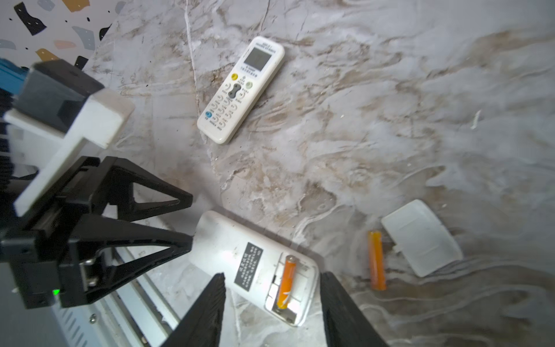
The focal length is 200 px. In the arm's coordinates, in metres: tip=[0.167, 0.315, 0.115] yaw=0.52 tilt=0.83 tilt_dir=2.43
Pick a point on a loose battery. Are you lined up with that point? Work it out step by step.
Loose battery: pixel (377, 260)
Spot straight below the gripper: (303, 262)
Gap right in the picture ≈ 0.060 m
Gap up in the picture ≈ 0.002 m
Picture right, in the arm's axes = (cos(yaw), sin(yaw)) = (cos(0.52), sin(0.52)) = (0.868, 0.497)
Picture up, in the arm's axes = (-sin(yaw), cos(yaw)) = (-0.497, 0.868)
Move = gap right × picture right + gap up × picture up = 0.060 × (0.868, 0.497) + 0.002 × (-0.497, 0.868) = (0.051, 0.032) m
Target = tip + move = (0.167, 0.315) + (0.051, 0.032) = (0.218, 0.347) m
Distance to move = √(0.051² + 0.032²) = 0.060 m
Lined up (within 0.02 m)? 0.060 ≥ 0.02, so no
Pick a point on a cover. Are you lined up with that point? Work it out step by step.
Cover: pixel (422, 237)
Spot straight below the gripper: (303, 262)
Gap right in the picture ≈ 0.097 m
Gap up in the picture ≈ 0.018 m
Picture right, in the arm's axes = (cos(yaw), sin(yaw)) = (cos(0.52), sin(0.52)) = (0.868, 0.497)
Picture up, in the arm's axes = (-sin(yaw), cos(yaw)) = (-0.497, 0.868)
Move = gap right × picture right + gap up × picture up = 0.097 × (0.868, 0.497) + 0.018 × (-0.497, 0.868) = (0.075, 0.064) m
Target = tip + move = (0.167, 0.315) + (0.075, 0.064) = (0.242, 0.379) m
Distance to move = √(0.075² + 0.064²) = 0.099 m
Lined up (within 0.02 m)? 0.099 ≥ 0.02, so no
